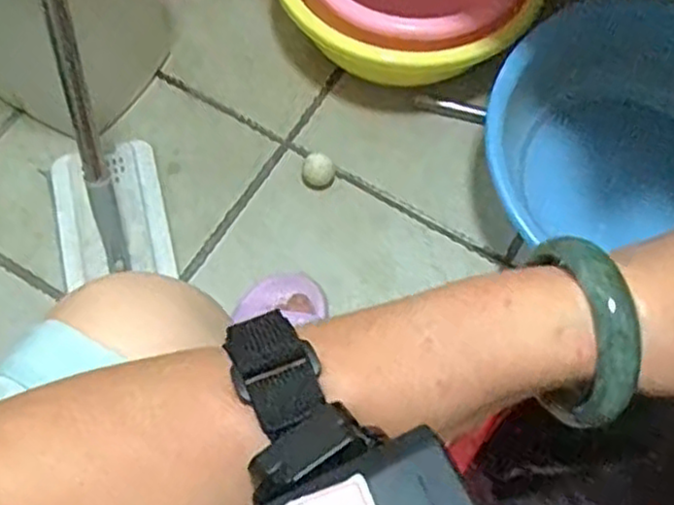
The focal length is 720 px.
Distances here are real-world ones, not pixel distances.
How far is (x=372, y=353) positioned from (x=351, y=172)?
0.640 meters

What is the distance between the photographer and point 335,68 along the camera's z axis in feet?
3.010

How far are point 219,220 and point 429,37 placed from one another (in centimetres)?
33.6

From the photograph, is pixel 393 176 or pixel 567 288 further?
pixel 393 176

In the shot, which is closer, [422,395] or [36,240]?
[422,395]

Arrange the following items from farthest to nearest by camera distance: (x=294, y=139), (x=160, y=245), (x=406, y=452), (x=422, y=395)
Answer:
(x=294, y=139) > (x=160, y=245) > (x=422, y=395) > (x=406, y=452)

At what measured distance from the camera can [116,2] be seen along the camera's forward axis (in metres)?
0.775

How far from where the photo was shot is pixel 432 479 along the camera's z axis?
8.07 inches

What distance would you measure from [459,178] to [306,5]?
0.279 meters

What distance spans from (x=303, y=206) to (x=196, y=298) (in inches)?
20.79

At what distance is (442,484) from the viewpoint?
0.670 feet

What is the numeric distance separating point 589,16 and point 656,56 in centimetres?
9.4

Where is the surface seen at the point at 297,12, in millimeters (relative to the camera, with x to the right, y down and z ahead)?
(-47, -286, 860)

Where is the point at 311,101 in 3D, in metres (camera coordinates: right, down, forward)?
(-0.032, -0.190, 0.912)

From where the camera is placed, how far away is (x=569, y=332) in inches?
9.26

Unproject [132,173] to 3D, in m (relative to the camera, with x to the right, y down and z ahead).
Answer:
(-0.237, -0.092, 0.837)

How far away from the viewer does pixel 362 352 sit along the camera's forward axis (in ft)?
0.769

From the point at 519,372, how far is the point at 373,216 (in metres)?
0.632

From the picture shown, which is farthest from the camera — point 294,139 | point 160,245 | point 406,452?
point 294,139

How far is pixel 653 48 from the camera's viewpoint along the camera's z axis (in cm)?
84.5

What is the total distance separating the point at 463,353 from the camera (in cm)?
23.2

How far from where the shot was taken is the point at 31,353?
0.290m

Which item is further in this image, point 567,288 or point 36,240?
point 36,240
